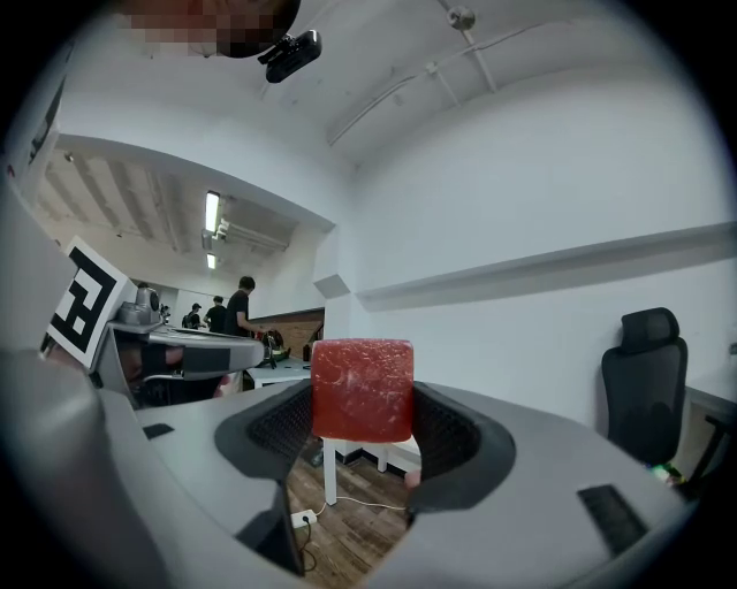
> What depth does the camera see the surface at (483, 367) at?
approximately 81.3 cm
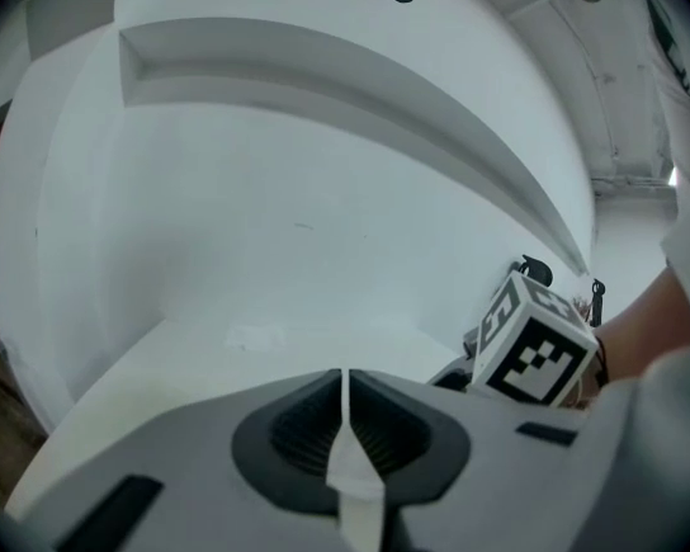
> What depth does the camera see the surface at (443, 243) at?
approximately 63.2 cm
